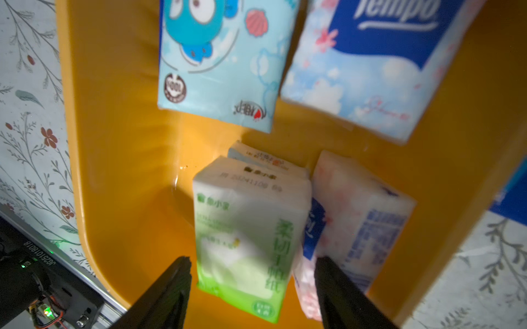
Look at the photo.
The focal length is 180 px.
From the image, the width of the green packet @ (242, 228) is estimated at 5.2 centimeters.
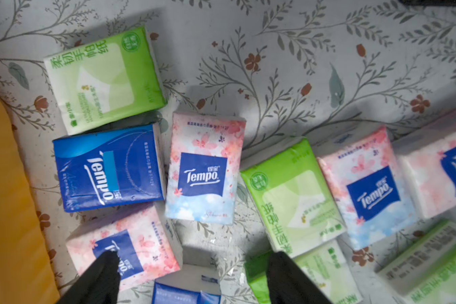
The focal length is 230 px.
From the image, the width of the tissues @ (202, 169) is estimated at 5.1 centimeters.
